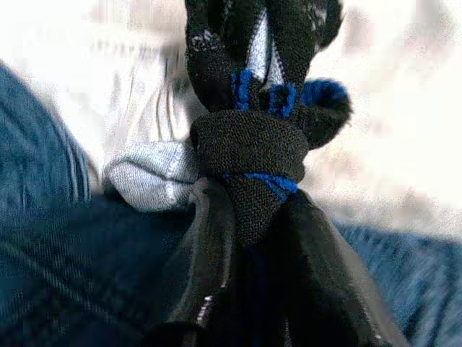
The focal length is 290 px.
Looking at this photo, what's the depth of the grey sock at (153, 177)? around 0.120 meters
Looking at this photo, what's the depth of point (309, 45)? around 0.089 meters
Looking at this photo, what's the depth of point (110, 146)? around 0.143 meters
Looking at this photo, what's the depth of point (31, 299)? around 0.105 meters
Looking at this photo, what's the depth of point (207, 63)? around 0.094 meters
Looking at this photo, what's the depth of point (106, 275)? around 0.108 meters
